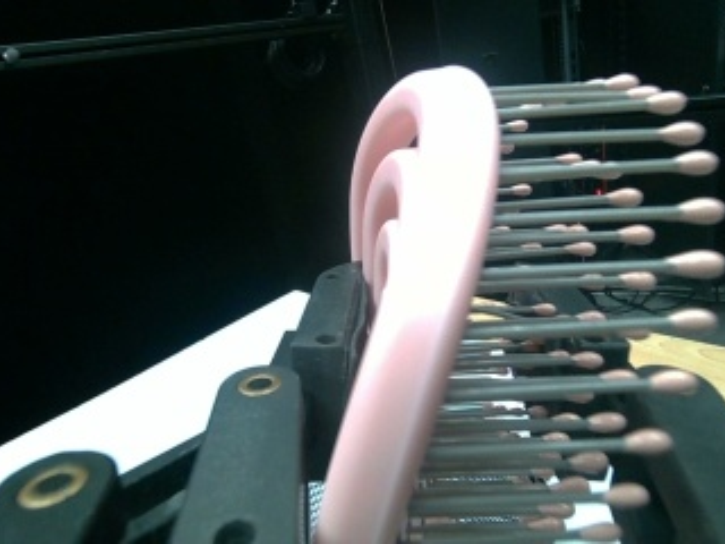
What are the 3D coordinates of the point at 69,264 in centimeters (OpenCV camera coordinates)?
(-59.3, -1.6, 104.0)

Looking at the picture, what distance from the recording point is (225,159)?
120.5cm

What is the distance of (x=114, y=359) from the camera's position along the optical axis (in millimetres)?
1128

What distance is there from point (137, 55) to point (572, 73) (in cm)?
130.3

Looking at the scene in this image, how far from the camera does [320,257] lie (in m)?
1.425

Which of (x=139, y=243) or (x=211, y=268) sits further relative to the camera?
(x=211, y=268)

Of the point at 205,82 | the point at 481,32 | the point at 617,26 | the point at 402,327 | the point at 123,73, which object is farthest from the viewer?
the point at 617,26

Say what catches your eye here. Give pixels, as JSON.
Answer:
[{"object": "bristles", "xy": [585, 273]}]

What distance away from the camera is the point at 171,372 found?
0.474 metres

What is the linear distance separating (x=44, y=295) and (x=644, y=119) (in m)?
1.229

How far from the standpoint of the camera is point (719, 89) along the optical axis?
1156mm

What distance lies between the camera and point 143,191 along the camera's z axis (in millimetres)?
1104

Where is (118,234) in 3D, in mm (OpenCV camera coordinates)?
(-517, -80, 1087)

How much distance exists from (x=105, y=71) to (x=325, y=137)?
0.542 meters

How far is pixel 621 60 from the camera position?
1474mm

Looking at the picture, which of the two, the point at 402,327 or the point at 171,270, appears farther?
the point at 171,270

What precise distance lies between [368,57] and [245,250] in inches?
23.48

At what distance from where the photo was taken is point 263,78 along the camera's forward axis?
1230 millimetres
